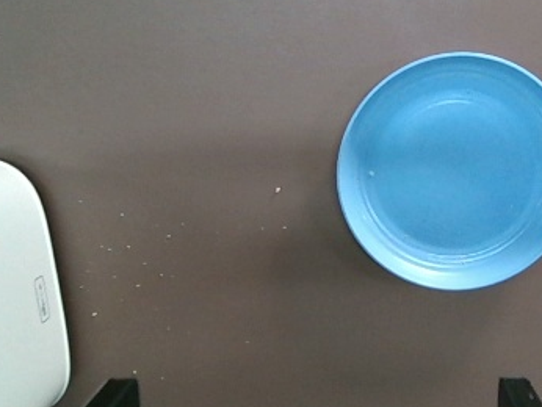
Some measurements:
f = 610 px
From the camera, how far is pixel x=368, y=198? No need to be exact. 51 centimetres.
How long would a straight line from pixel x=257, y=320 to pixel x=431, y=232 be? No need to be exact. 17 centimetres.
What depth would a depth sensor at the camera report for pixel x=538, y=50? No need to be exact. 47 centimetres.
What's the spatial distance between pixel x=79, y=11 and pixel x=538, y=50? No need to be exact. 37 centimetres.
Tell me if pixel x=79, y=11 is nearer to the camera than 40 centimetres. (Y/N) N.
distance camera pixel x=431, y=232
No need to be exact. 51 centimetres.
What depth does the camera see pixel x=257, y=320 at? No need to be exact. 56 centimetres.
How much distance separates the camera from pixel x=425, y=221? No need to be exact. 51 centimetres.
